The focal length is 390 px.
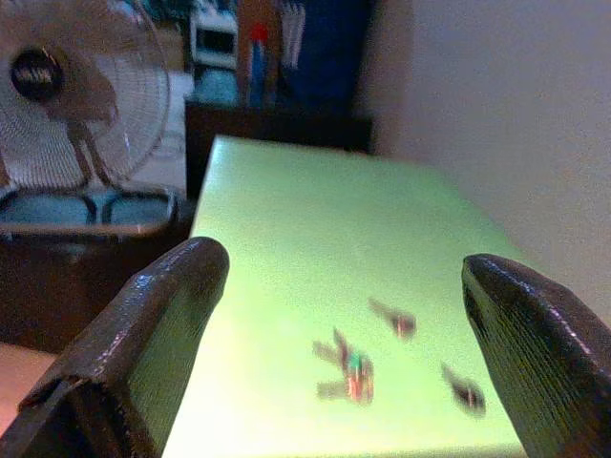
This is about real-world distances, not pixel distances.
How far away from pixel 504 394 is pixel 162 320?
7.1 cm

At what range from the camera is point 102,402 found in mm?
58

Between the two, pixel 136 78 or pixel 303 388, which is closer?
pixel 303 388

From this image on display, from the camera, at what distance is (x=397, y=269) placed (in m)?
0.475

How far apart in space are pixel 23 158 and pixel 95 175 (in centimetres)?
13.7

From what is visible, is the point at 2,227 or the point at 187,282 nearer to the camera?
the point at 187,282

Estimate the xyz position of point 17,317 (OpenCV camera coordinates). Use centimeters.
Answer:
(-65.6, 19.1, 87.1)

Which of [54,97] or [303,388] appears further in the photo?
[54,97]

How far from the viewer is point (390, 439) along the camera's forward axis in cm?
28.4

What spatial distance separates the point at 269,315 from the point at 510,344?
307 millimetres

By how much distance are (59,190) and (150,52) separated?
0.393m

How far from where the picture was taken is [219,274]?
0.095 metres

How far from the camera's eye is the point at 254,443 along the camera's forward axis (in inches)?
10.46

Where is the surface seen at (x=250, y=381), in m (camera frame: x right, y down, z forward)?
(-0.047, 0.117, 0.306)

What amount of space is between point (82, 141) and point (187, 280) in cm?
90.9

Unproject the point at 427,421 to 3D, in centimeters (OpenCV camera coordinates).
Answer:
(9.0, 14.6, 30.1)

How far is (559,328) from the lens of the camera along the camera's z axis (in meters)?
0.067

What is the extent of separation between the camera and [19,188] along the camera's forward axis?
86.8cm

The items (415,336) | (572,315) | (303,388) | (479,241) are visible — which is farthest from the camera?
(479,241)

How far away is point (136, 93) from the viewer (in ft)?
2.595

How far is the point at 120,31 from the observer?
74.2 cm

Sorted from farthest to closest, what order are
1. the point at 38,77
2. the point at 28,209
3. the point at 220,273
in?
the point at 28,209, the point at 38,77, the point at 220,273
